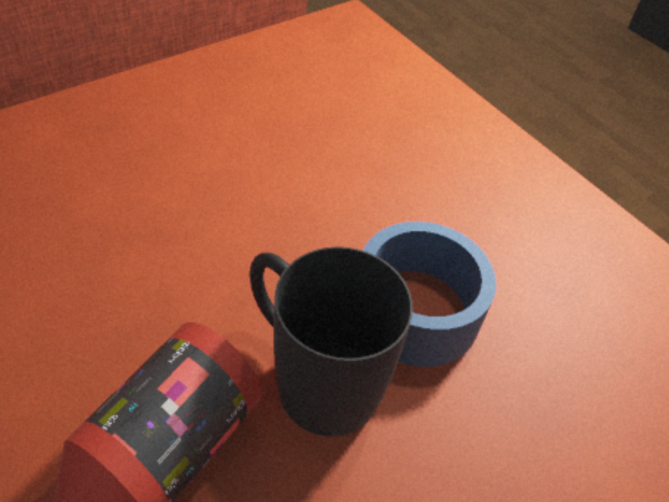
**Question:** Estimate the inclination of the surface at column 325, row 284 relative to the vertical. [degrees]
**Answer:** 1 degree

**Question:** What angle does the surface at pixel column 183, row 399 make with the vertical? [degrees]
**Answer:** 70 degrees

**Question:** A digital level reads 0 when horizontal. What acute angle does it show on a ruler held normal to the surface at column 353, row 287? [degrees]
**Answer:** 1 degree

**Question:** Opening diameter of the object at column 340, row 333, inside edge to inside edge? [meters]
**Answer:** 0.077 m

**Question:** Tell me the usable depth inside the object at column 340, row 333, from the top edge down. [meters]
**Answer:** 0.100 m

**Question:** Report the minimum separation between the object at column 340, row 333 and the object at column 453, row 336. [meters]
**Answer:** 0.009 m

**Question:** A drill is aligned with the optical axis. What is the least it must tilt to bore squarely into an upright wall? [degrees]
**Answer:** 50 degrees

